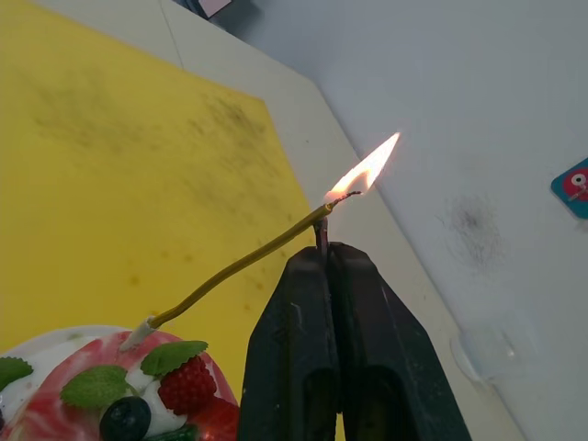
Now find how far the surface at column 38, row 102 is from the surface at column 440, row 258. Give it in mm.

It comes to 562 mm.

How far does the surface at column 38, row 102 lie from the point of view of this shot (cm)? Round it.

Roughly 26 cm from the viewpoint.

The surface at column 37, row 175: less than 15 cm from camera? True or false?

false

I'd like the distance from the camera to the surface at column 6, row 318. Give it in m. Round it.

Looks like 0.17 m.

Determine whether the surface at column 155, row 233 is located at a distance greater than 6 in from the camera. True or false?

true

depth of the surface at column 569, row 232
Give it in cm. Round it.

48 cm, roughly.

